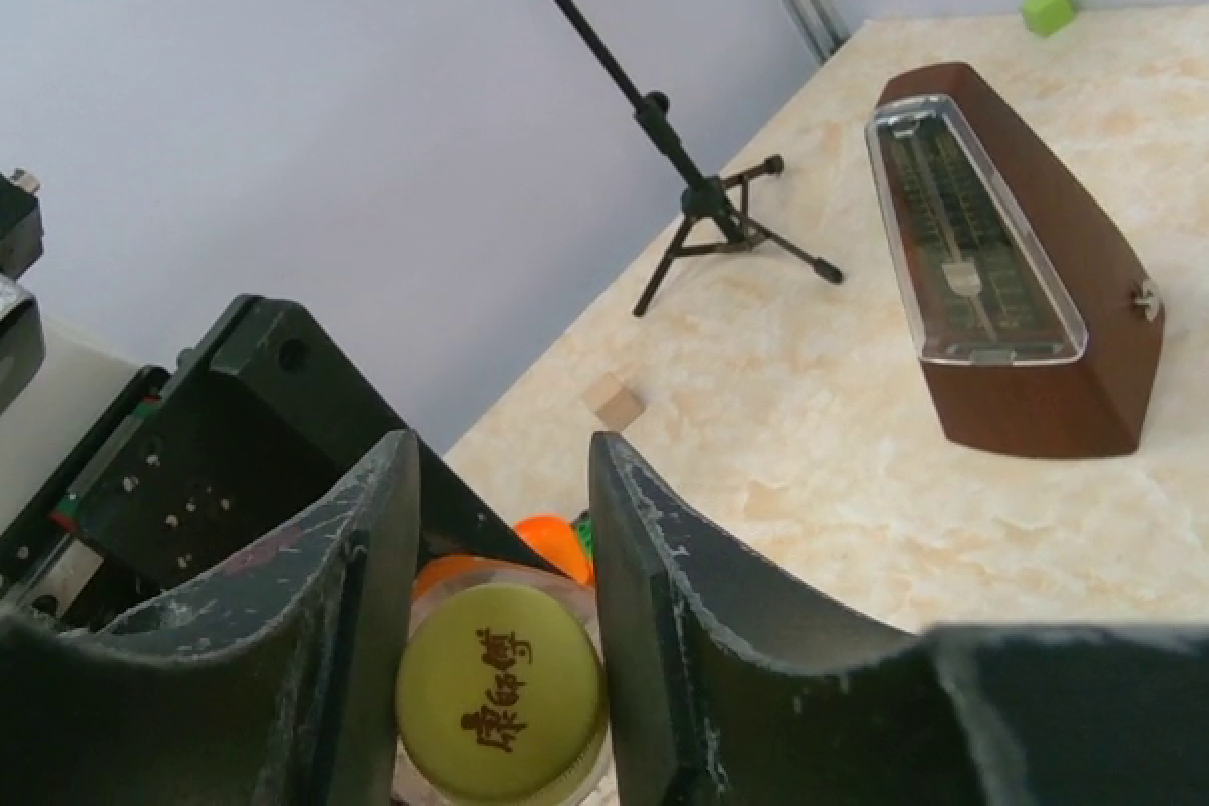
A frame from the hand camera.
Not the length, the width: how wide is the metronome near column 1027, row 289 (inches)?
4.2 in

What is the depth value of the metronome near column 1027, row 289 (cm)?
38.9 cm

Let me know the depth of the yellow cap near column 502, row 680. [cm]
11.3 cm

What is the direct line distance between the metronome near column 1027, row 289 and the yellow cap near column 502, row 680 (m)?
0.364 m

